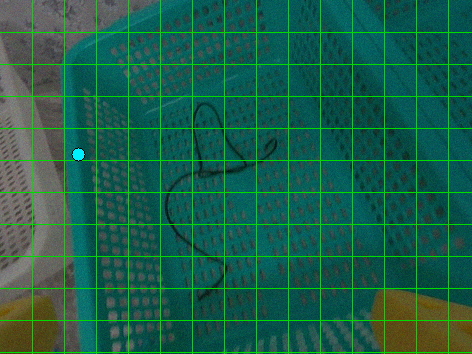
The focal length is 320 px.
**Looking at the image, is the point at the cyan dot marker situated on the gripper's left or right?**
Left

